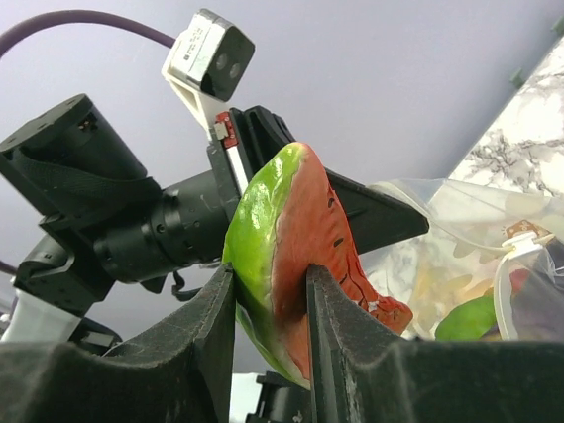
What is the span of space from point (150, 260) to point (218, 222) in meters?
0.060

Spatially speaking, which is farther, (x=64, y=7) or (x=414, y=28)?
(x=414, y=28)

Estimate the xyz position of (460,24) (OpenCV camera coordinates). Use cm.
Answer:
(28.9, -30.3, 62.3)

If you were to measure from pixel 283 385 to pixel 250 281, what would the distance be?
14.54 inches

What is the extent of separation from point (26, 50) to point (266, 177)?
0.596 meters

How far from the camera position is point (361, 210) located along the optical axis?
223mm

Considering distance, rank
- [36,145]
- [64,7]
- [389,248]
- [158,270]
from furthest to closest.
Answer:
[389,248] → [64,7] → [158,270] → [36,145]

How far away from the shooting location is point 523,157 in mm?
516

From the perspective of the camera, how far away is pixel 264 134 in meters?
0.229

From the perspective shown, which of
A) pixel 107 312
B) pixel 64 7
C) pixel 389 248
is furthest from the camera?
pixel 107 312

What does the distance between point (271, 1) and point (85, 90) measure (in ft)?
0.997

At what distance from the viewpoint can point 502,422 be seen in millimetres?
28

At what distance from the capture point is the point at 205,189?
238 mm

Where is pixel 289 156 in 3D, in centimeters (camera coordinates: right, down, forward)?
(0.3, -1.8, 12.5)

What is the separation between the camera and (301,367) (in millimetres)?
135

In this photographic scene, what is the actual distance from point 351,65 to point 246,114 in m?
0.457

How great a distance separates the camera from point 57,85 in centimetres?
57.4

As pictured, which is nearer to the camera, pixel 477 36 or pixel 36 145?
pixel 36 145

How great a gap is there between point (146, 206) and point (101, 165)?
3.7 centimetres

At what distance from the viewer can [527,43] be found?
0.642 meters

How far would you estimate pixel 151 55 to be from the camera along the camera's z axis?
1.886 ft

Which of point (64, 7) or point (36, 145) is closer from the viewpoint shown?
point (36, 145)

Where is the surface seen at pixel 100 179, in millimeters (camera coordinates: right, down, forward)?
(-107, -19, 232)
